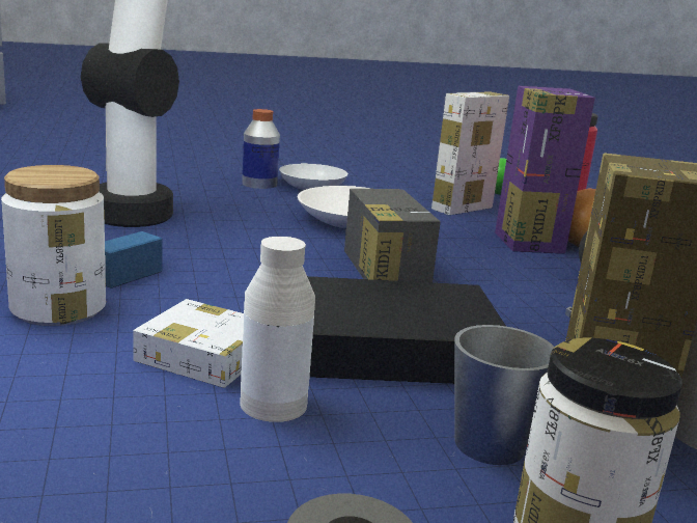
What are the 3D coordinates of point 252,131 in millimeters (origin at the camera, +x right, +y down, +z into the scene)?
(-141, -192, 1121)

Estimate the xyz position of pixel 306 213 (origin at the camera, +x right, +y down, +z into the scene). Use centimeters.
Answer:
(-5.7, -6.6, 103.9)

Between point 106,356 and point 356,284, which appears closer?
point 106,356

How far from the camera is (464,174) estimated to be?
3.544 ft

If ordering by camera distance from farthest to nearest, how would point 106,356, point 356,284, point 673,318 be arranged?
point 356,284
point 106,356
point 673,318

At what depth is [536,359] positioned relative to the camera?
0.528 metres

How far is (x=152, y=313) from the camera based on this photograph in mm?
688

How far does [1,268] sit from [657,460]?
24.84 inches

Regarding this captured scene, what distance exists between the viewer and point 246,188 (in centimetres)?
113.8

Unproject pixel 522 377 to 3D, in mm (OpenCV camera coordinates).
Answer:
(107, 72, 481)

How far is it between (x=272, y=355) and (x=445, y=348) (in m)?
0.153

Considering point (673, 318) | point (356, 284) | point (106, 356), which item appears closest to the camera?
point (673, 318)

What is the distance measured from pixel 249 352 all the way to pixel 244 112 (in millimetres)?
1351

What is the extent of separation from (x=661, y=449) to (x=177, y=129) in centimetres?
130.4

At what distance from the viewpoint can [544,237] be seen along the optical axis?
0.952 m

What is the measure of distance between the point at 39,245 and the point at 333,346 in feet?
0.834

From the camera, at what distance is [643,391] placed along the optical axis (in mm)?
380

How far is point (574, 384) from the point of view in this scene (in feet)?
1.280

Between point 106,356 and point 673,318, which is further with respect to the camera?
point 106,356

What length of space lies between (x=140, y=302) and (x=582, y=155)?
541mm

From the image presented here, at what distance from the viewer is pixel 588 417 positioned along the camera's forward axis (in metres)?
0.387

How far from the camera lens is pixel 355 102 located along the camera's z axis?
2.110m

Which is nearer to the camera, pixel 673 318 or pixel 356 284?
pixel 673 318
